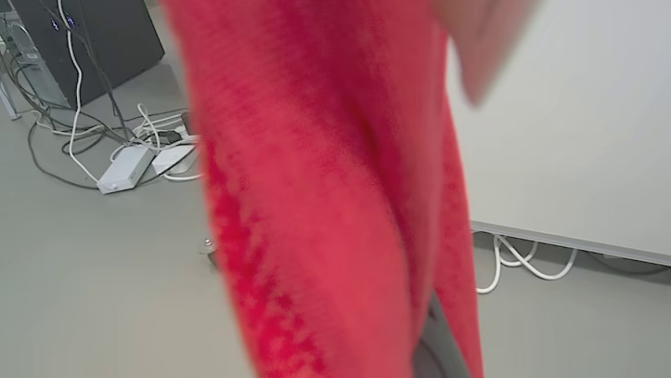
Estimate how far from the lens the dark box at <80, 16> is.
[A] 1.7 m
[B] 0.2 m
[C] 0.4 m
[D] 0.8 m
[A] 1.7 m

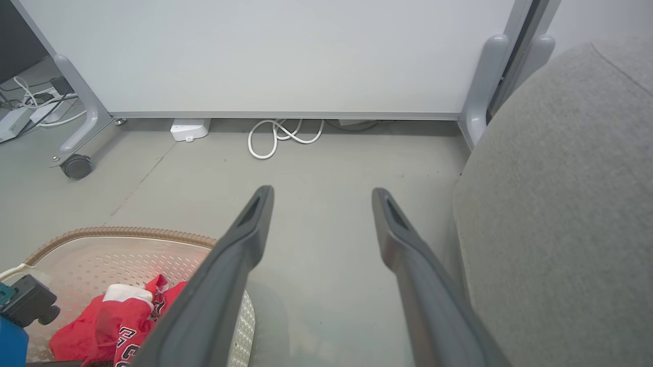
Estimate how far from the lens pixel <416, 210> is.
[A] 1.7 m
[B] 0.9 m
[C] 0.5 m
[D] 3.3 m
[C] 0.5 m

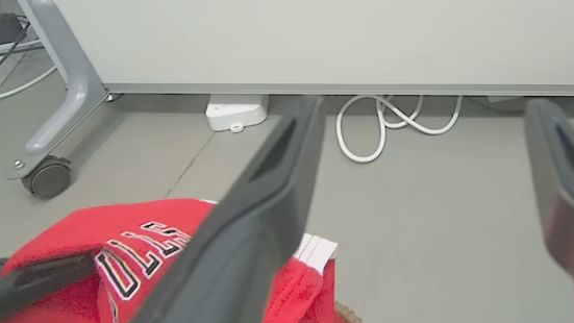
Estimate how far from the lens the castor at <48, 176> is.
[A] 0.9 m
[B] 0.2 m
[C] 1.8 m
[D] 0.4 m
[A] 0.9 m

